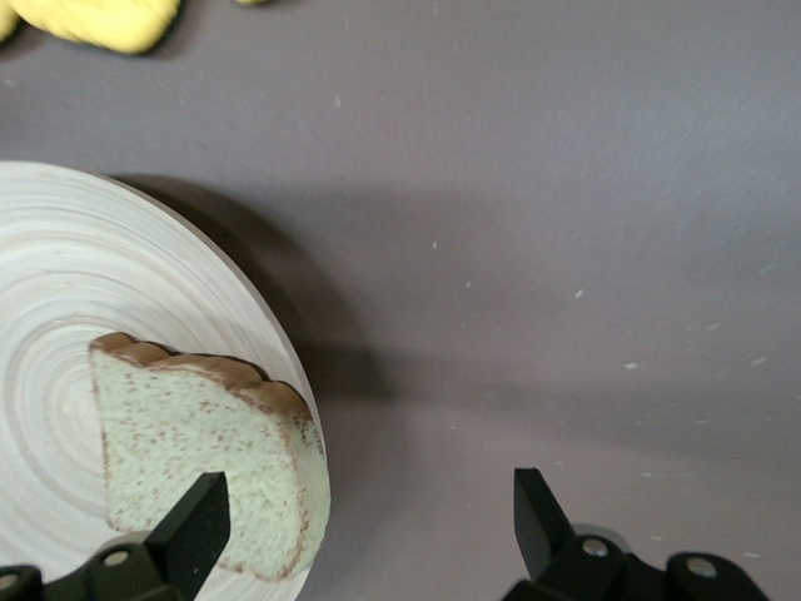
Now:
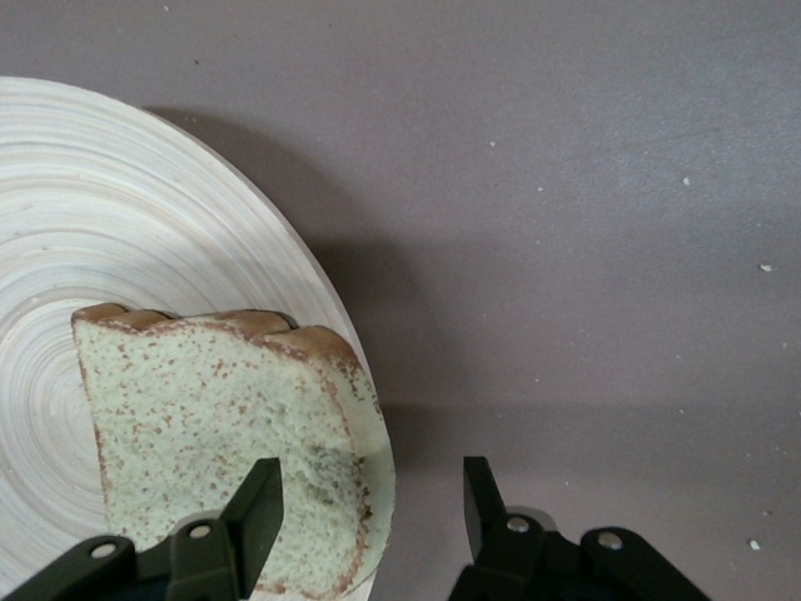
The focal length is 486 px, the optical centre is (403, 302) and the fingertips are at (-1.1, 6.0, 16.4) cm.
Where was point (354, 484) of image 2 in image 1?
[298, 505]
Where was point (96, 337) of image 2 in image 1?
[109, 364]
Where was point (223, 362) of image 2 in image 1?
[208, 401]
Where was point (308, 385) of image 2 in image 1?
[270, 431]
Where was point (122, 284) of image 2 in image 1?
[130, 320]
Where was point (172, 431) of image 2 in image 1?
[164, 443]
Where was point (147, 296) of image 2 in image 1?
[150, 331]
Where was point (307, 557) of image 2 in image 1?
[260, 550]
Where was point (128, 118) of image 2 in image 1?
[146, 209]
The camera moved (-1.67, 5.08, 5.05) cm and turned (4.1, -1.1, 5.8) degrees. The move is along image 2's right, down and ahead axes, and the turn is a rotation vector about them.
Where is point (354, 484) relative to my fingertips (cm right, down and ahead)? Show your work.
In image 1: (298, 505)
Lens distortion: small
Without the rotation = (298, 505) rotated by (-4.1, 1.1, -5.8) degrees = (328, 556)
Disparity in y = 556 - 484 = 72 px
Pixels from centre = 556 - 302 = 254 px
Depth = (focal length * move down - pixels from centre * move ahead) / disparity = (486 * 5.08 - 254 * 5.05) / 72 = (2468.88 - 1282.7) / 72 = 1186.18 / 72 = 16.5 cm
Right of the camera = (x - centre x) * depth / focal length = (354 - 403) * 16.5 / 486 = -1.7 cm
Down from the camera = (y - centre y) * depth / focal length = (484 - 302) * 16.5 / 486 = 6.2 cm
From the fingertips = (right, down, depth) - fingertips = (-1.7, 6.2, 16.5) - (-1.1, 6.0, 16.4) = (-0.6, 0.2, 0.1) cm
Between the fingers? yes
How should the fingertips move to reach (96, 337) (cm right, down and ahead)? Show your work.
In image 1: (109, 364)
Lens distortion: small
Without the rotation = (109, 364) rotated by (-4.1, 1.1, -5.8) degrees = (127, 428)
Disparity in y = 428 - 337 = 91 px
Pixels from centre = 428 - 302 = 126 px
Depth = (focal length * move down - pixels from centre * move ahead) / disparity = (486 * 5.08 - 126 * 5.05) / 91 = (2468.88 - 636.3) / 91 = 1832.58 / 91 = 20.1 cm
Right of the camera = (x - centre x) * depth / focal length = (96 - 403) * 20.1 / 486 = -12.7 cm
Down from the camera = (y - centre y) * depth / focal length = (337 - 302) * 20.1 / 486 = 1.4 cm
From the fingertips = (right, down, depth) - fingertips = (-12.7, 1.4, 20.1) - (-1.1, 6.0, 16.4) = (-11.6, -4.6, 3.7) cm
Between the fingers? no
